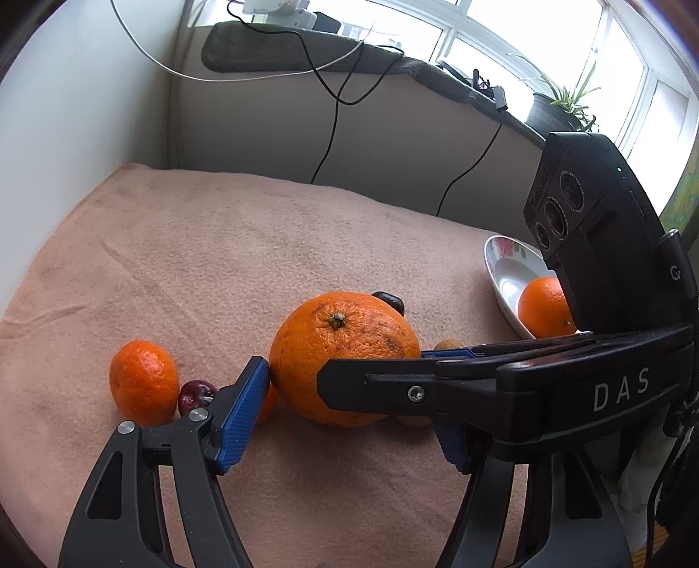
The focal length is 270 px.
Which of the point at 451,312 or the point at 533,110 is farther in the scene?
the point at 533,110

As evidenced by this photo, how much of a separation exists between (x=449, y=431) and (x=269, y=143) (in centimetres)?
42.5

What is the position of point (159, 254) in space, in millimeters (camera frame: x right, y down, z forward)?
(-138, -27, 166)

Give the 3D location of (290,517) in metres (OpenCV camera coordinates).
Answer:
(-0.025, 0.105, 0.089)

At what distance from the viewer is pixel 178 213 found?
7.86 inches

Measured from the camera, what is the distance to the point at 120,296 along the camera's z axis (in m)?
0.134

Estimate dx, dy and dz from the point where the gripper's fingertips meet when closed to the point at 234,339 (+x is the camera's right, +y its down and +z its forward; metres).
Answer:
(-0.064, -0.006, 0.016)

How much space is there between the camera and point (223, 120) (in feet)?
1.055

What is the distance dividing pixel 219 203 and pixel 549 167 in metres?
0.248

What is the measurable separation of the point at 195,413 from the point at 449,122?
18.92 inches

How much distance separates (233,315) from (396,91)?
0.380 m

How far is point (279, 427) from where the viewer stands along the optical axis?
0.120 metres

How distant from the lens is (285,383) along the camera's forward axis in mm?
105

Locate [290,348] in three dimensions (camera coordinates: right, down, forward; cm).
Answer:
(-2.2, 2.4, 10.7)

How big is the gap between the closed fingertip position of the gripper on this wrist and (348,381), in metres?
0.047

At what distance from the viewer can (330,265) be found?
20.9 centimetres

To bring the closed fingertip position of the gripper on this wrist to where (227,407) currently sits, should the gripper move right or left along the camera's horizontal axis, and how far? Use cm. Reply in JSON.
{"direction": "left", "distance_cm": 3.8}

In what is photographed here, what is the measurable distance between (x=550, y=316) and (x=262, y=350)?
226 millimetres

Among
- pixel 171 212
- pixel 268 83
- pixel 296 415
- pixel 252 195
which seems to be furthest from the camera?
pixel 268 83

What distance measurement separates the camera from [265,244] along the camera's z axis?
206mm

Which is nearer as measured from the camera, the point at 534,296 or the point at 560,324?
the point at 560,324

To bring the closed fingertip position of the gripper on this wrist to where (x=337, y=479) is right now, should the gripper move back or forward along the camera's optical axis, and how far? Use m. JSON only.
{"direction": "back", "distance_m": 0.022}

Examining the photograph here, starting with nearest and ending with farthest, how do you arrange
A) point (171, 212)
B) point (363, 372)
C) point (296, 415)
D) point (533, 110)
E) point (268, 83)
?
1. point (363, 372)
2. point (296, 415)
3. point (171, 212)
4. point (268, 83)
5. point (533, 110)

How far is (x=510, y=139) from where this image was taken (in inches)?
14.72

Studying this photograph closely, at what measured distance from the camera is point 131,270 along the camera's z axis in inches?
5.85

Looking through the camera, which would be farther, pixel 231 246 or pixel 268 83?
pixel 268 83

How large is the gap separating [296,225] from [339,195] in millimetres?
83
